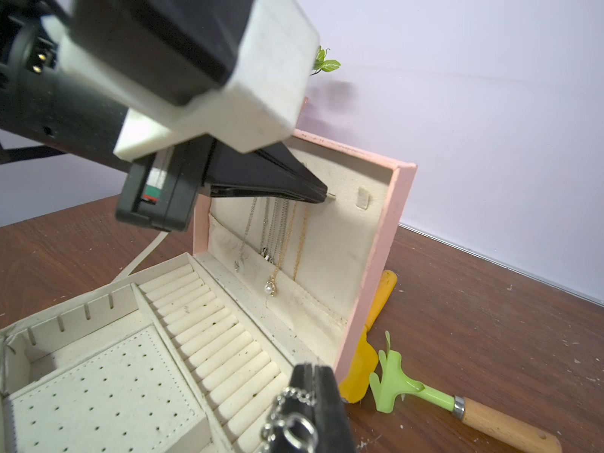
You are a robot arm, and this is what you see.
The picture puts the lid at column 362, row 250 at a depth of 0.171 m.
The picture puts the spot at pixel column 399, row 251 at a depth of 0.516 m.
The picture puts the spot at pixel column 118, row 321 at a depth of 0.281 m.
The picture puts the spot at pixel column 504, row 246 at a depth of 0.488 m.
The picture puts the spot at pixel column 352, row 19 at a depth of 0.536 m.
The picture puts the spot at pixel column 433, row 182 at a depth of 0.530 m.
